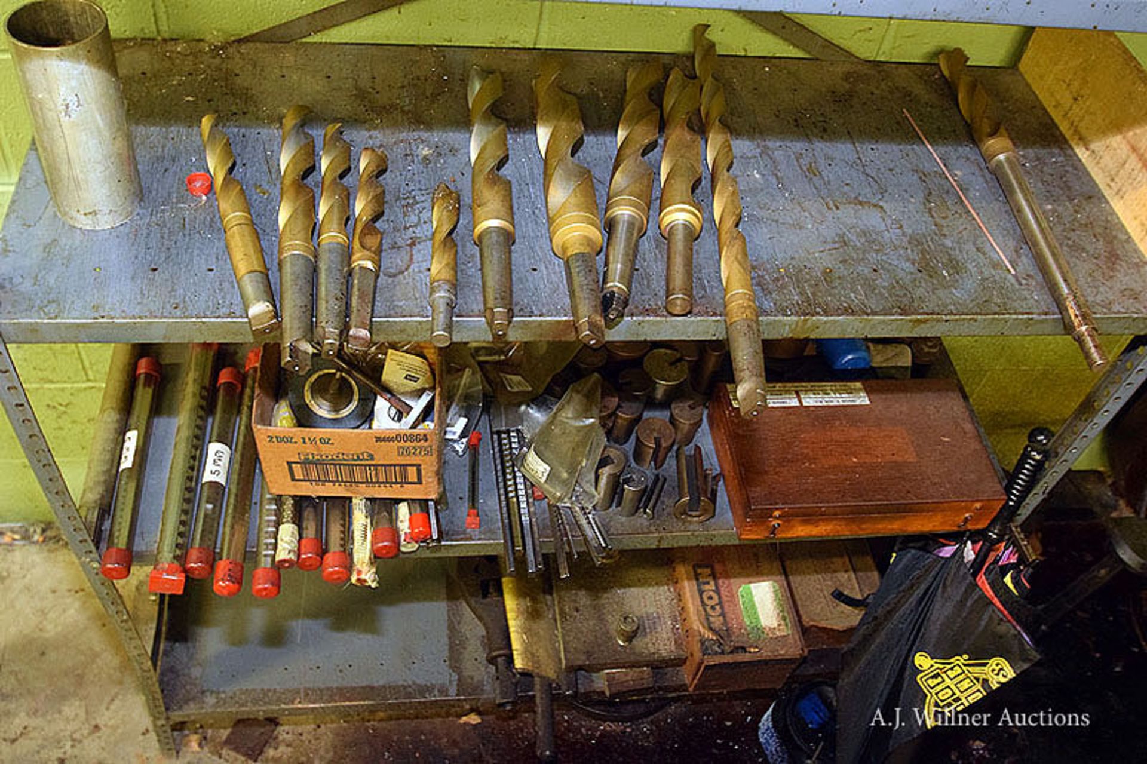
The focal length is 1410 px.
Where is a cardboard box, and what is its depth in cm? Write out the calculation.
Location: (347, 448)
Opposite edges: (256, 437), (439, 462)
Apparent size = sqrt((439 - 256)**2 + (462 - 437)**2) = 185 px
Physical size ~ 16.4 cm
Depth = focal length * physical size / apparent size = 1410 * 16.4 / 185 = 125.0 cm
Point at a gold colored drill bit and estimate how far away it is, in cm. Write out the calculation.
Location: (731, 234)
Opposite edges: (700, 24), (755, 413)
Apparent size = sqrt((755 - 700)**2 + (413 - 24)**2) = 393 px
Physical size ~ 31.8 cm
Depth = focal length * physical size / apparent size = 1410 * 31.8 / 393 = 114.1 cm
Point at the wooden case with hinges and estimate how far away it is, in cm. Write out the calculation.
Location: (856, 461)
Opposite edges: (718, 457), (993, 466)
Apparent size = sqrt((993 - 718)**2 + (466 - 457)**2) = 275 px
Physical size ~ 26.5 cm
Depth = focal length * physical size / apparent size = 1410 * 26.5 / 275 = 135.9 cm
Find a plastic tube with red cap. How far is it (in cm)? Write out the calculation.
Location: (183, 471)
Opposite edges: (164, 592), (203, 344)
Apparent size = sqrt((203 - 164)**2 + (592 - 344)**2) = 251 px
Physical size ~ 23.7 cm
Depth = focal length * physical size / apparent size = 1410 * 23.7 / 251 = 133.1 cm
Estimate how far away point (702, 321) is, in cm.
113.0
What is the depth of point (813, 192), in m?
1.24
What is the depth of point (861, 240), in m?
1.20
